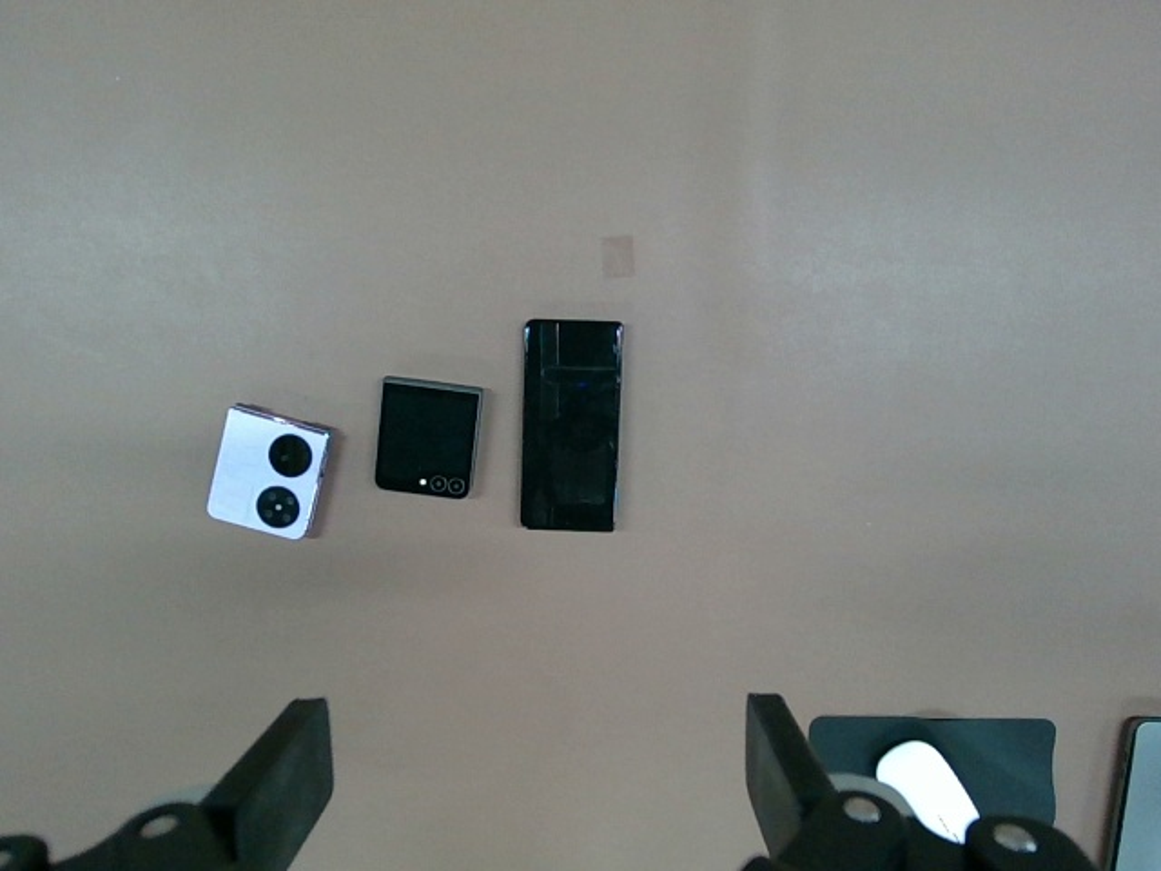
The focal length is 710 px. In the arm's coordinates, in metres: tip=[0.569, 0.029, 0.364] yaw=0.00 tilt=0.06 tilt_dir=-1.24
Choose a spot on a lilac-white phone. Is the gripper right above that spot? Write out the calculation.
Lilac-white phone: at (273, 472)
Spot straight below the gripper: (563, 456)
Offset right in the image ~ -0.215 m
Offset up in the image ~ -0.007 m
Image right, in the arm's axes = (cos(yaw), sin(yaw)) = (cos(0.00), sin(0.00)) = (1.000, 0.000)
Image up, in the arm's axes = (-sin(yaw), cos(yaw)) = (0.000, 1.000)
Move = offset right * image right + offset up * image up = -0.215 * (1.000, 0.000) + (-0.007) * (0.000, 1.000) = (-0.215, -0.007) m
Goal = tip + move = (0.569, 0.029) + (-0.215, -0.007) = (0.354, 0.022) m
Length of the move = sqrt((-0.215)**2 + (-0.007)**2) = 0.215 m
Lined up (within 0.02 m)? 0.215 >= 0.02, so no
